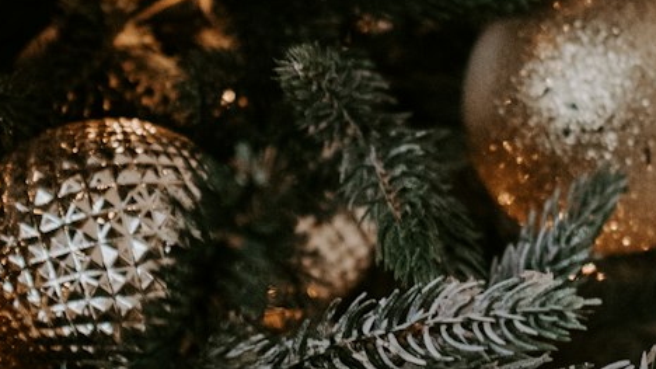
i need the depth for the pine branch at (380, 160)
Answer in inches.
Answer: 21.7 inches
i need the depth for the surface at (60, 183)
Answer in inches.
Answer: 21.5 inches
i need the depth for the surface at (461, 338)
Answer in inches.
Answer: 18.2 inches
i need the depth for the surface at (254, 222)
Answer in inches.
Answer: 15.5 inches
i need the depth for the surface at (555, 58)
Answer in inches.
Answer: 23.8 inches
